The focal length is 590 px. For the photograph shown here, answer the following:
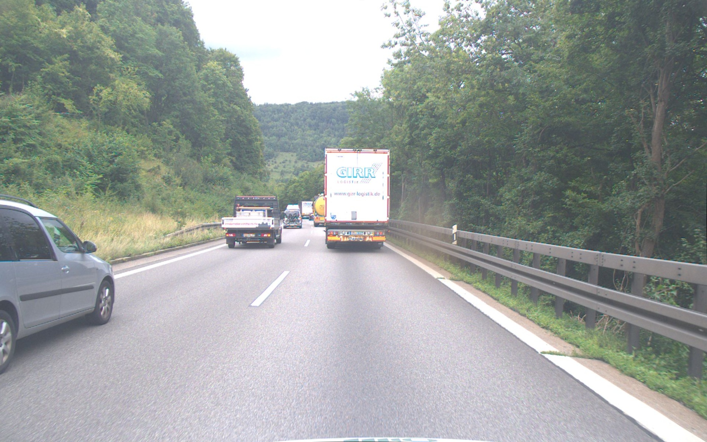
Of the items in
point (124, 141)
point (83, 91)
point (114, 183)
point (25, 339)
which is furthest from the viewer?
point (83, 91)

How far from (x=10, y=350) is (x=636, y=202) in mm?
13128

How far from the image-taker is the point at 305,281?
13.6 meters

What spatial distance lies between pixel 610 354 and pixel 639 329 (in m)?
0.96

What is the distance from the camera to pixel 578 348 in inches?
276

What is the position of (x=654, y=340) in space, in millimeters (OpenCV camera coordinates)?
(3700, 1464, 7451)

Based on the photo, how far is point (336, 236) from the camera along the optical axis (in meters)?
22.9

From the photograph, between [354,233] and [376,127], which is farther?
[376,127]

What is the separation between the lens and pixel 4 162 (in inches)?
1607

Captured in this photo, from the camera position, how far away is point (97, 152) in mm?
50340

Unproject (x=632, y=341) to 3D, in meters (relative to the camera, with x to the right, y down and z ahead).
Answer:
(3.54, 1.53, 7.73)

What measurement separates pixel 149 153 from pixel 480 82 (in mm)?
52196

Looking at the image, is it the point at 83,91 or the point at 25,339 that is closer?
the point at 25,339

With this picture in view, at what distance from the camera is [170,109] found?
7970 centimetres

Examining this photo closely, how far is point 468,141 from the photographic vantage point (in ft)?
115

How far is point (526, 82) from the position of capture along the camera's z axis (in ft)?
66.9

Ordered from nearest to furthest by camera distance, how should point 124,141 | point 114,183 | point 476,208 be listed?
point 476,208 → point 114,183 → point 124,141

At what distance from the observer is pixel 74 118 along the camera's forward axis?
63235 mm

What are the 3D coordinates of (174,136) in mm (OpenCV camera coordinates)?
(-23837, -9973, 76565)

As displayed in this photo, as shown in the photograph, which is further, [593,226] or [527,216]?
[527,216]

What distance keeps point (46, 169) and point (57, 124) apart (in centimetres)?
812

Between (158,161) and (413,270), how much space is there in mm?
59948

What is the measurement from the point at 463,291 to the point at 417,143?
36.0 meters
